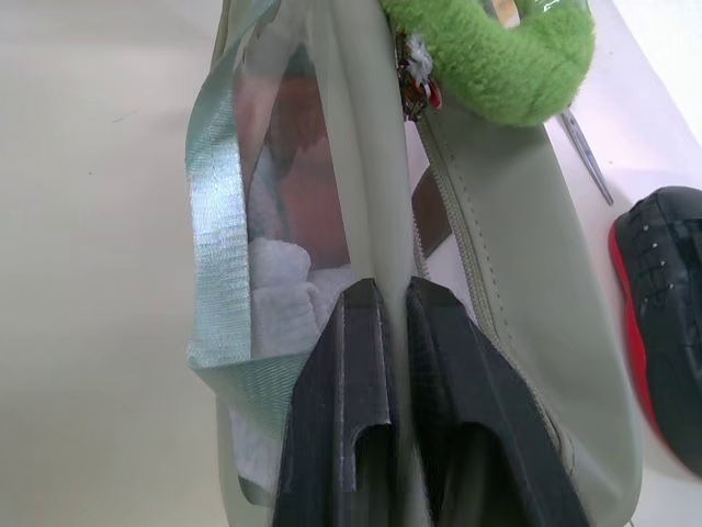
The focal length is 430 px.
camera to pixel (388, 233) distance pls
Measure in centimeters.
~9.1 centimeters

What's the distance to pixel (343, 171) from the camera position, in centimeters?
~10.2 centimeters

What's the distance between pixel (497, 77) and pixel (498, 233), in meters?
~0.038 meters

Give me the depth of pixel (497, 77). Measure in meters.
~0.097 meters

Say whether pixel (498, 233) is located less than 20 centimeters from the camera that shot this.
yes

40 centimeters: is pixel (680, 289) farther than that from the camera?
no

